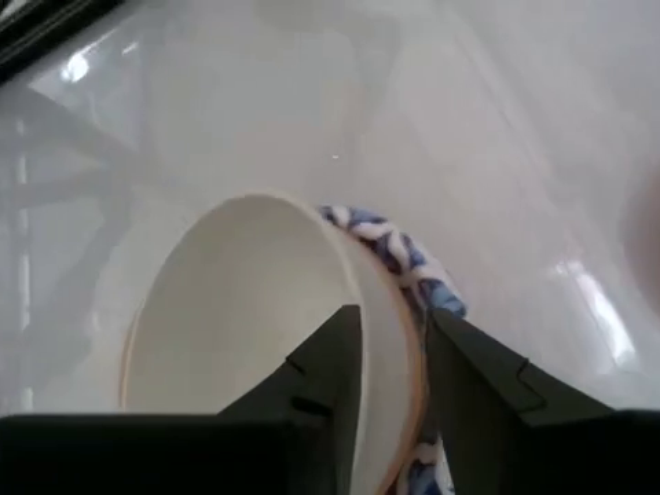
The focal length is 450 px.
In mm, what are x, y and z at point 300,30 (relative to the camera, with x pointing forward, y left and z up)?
(386, 25, 188)

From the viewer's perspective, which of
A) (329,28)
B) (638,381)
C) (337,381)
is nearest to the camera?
(337,381)

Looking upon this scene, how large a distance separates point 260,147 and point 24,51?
1.169ft

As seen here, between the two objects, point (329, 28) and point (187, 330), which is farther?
point (329, 28)

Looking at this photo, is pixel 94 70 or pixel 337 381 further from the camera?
pixel 94 70

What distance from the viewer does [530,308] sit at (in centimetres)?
25.8

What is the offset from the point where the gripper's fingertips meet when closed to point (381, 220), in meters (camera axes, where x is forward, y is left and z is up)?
(0.137, -0.013, 0.034)

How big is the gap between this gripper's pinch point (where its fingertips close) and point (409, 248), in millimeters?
125

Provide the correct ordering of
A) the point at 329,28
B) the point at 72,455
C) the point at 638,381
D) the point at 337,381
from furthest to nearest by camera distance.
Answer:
the point at 329,28 → the point at 638,381 → the point at 337,381 → the point at 72,455

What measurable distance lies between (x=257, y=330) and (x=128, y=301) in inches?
7.17

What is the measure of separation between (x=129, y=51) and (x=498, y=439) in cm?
52.3

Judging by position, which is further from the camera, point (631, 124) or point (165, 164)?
point (165, 164)

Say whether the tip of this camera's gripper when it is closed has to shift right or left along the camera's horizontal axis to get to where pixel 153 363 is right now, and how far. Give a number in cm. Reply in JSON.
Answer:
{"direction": "left", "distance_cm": 10.5}

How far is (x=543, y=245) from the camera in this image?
10.44 inches

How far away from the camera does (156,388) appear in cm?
22.5

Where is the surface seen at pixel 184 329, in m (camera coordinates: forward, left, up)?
(0.238, 0.076, -0.043)

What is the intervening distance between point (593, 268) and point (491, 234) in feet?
0.202

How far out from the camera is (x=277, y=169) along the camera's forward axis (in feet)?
1.180

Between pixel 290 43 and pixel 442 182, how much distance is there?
0.632ft

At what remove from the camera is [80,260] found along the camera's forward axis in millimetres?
407

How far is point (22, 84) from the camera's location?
529 millimetres

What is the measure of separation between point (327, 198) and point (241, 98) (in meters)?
0.135

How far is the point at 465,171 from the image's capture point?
299 mm

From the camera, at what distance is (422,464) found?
0.603 ft

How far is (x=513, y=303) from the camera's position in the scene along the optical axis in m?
0.262

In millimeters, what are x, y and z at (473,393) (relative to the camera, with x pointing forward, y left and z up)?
(71, -23, -24)

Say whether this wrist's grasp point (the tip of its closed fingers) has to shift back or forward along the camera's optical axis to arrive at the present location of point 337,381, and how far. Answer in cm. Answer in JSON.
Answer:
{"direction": "back", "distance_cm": 4.0}
